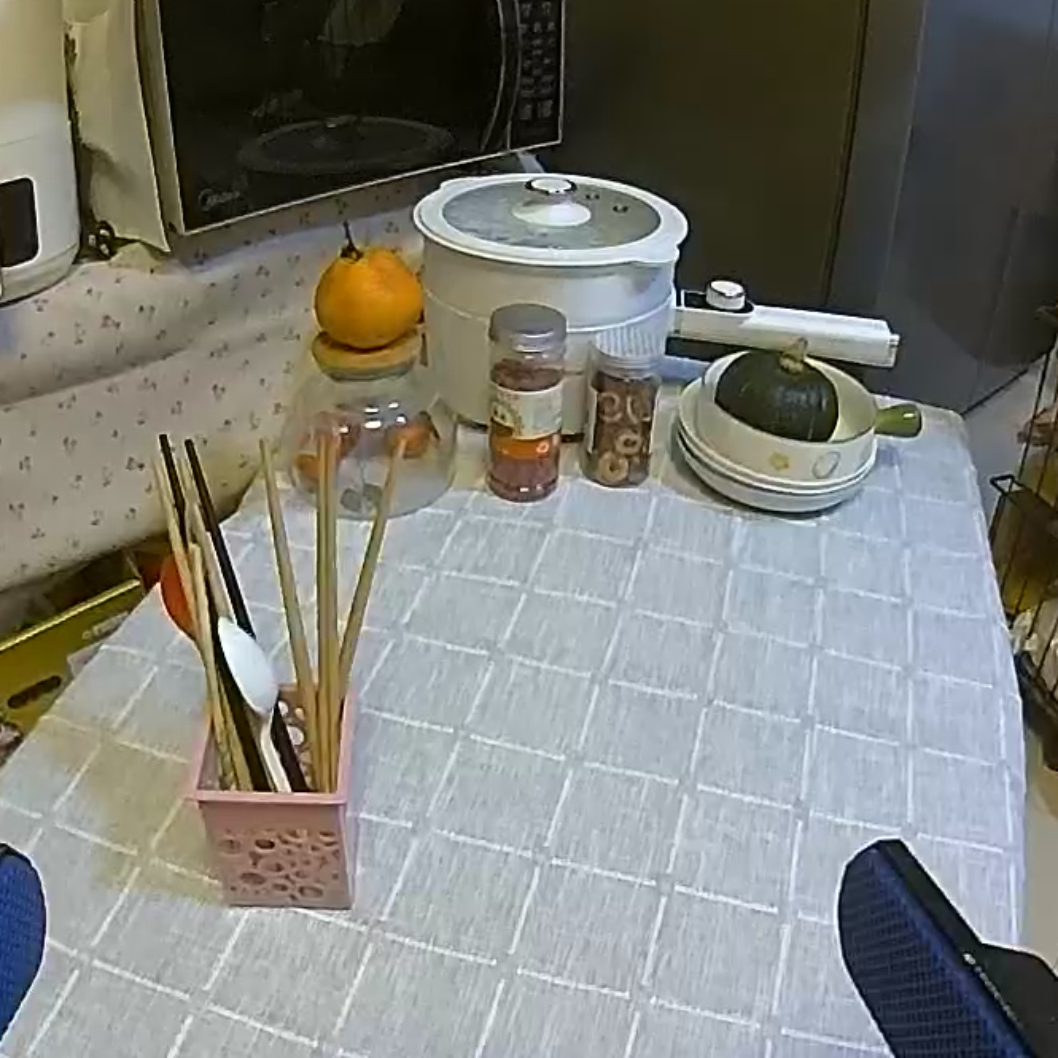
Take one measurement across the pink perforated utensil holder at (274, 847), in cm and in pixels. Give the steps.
Physical span ≈ 7.4 cm
Edge pixels: (196, 810), (348, 812)
Apparent span = √((348 − 196)² + (812 − 810)²) = 152 px
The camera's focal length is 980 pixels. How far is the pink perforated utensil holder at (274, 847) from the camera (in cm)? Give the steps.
Depth = focal length × physical span / apparent span = 980 × 7.4 / 152 = 47.7 cm
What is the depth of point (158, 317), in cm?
84.1
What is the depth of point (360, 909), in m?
0.502
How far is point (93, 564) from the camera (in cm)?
90.9
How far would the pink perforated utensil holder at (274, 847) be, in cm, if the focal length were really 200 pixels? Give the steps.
Depth = focal length × physical span / apparent span = 200 × 7.4 / 152 = 9.7 cm
